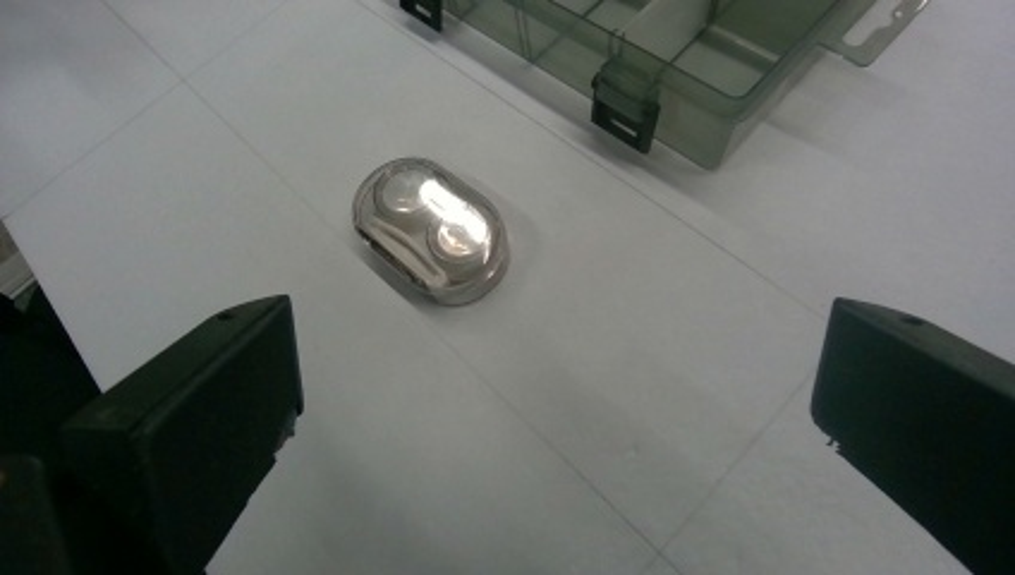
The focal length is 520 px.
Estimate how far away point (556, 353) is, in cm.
18.2
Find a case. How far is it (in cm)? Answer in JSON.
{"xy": [432, 228], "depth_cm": 18.9}
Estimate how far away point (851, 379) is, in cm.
8.4
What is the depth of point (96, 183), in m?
0.247
